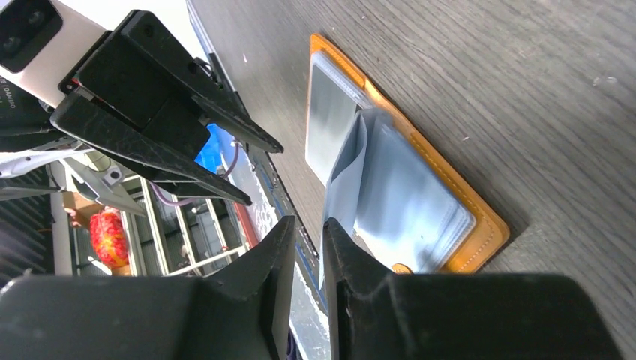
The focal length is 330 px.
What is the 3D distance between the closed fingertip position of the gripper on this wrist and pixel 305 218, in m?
0.230

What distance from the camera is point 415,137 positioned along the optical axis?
14.4cm

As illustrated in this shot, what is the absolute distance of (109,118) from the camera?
0.193 m

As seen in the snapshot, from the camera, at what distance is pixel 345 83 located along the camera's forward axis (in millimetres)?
173

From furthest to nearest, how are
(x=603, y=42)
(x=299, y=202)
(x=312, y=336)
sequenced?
(x=312, y=336)
(x=299, y=202)
(x=603, y=42)

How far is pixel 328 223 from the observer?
132mm

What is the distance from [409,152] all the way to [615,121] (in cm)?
7.2

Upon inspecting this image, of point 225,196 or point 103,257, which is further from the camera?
point 103,257

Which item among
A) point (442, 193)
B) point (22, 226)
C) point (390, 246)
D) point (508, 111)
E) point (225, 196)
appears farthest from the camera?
point (22, 226)

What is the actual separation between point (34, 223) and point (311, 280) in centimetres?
464.2

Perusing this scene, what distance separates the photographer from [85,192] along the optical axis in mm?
809

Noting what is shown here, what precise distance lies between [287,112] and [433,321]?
11.60 inches

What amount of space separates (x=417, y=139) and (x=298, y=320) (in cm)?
59.4

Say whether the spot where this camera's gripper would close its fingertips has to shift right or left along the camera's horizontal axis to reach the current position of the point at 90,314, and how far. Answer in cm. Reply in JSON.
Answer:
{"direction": "left", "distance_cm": 1.9}

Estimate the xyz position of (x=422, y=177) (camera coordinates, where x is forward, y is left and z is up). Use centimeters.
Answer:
(13.9, -4.7, 0.3)

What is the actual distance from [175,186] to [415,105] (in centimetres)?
19.2

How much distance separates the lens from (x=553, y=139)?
9.4cm

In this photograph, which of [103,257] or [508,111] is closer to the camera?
[508,111]

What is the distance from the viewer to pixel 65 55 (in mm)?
191

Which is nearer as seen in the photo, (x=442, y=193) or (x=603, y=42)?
(x=603, y=42)

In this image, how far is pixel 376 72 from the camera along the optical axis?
0.163 m

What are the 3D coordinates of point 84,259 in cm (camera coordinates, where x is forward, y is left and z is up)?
(395.5, 283.0, -92.5)

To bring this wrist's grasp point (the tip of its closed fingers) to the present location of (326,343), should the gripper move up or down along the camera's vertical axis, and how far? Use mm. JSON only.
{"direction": "down", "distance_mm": 219}

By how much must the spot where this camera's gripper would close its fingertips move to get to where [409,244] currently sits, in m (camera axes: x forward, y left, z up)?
(0.016, -0.052, -0.013)

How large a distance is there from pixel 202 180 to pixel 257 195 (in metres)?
0.418

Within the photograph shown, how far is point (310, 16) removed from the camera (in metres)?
0.206

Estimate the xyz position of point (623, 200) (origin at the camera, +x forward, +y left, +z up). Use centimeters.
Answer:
(8.3, -8.0, -0.4)
